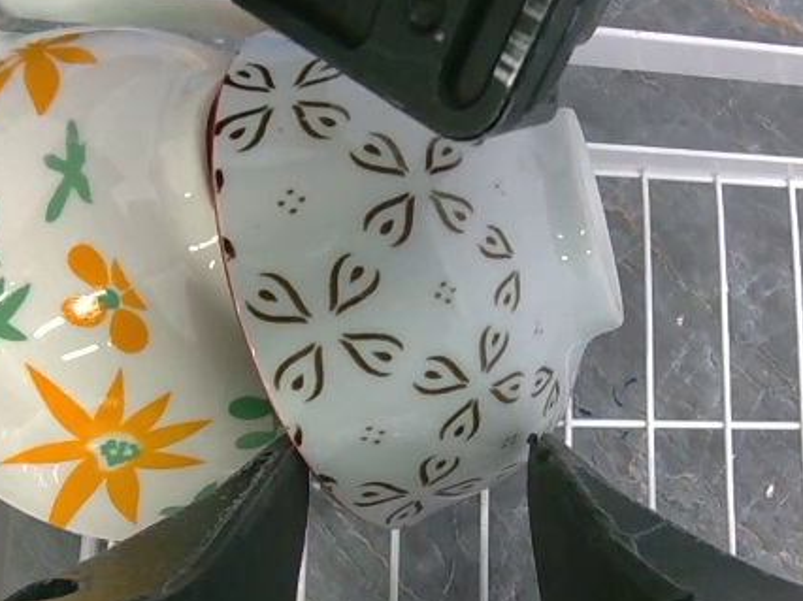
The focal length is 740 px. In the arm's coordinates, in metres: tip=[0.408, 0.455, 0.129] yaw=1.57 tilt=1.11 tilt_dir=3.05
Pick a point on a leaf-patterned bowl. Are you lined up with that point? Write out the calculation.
Leaf-patterned bowl: at (423, 281)
Spot straight below the gripper: (416, 456)
Error right in the image ~ -0.004 m
Error up in the image ~ 0.026 m
Image right, in the arm's axes = (cos(yaw), sin(yaw)) = (cos(1.57), sin(1.57)) = (0.001, 1.000)
Image up, in the arm's axes = (-sin(yaw), cos(yaw)) = (-1.000, 0.001)
Move = error right * image right + error up * image up = -0.004 * (0.001, 1.000) + 0.026 * (-1.000, 0.001) = (-0.026, -0.004) m
Target = tip + move = (0.408, 0.455) + (-0.026, -0.004) = (0.382, 0.451) m
Distance to move = sqrt((-0.026)**2 + (-0.004)**2) = 0.026 m
Lined up (within 0.02 m)? 0.026 >= 0.02, so no
